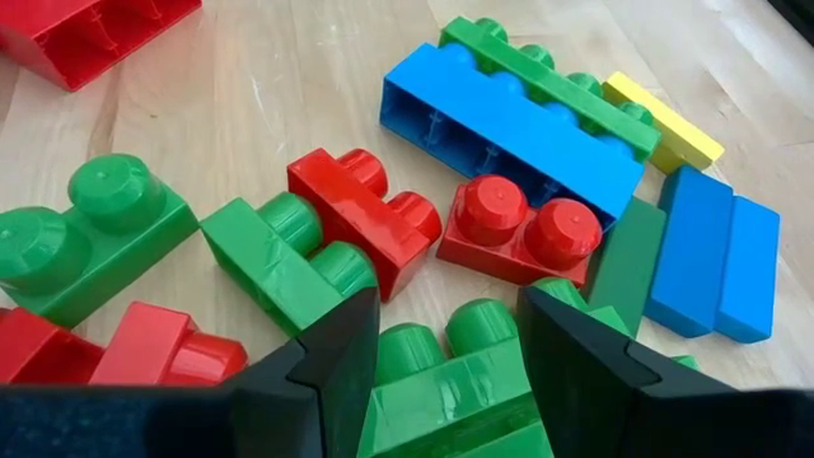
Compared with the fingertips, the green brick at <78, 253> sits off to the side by 13 cm to the left.
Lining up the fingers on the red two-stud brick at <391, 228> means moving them 2 cm to the left and 0 cm up.
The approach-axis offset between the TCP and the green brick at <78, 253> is 4 cm.
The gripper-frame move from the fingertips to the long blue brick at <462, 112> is 1 cm to the right, 4 cm up and 11 cm forward.
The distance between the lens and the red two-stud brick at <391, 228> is 16 cm.
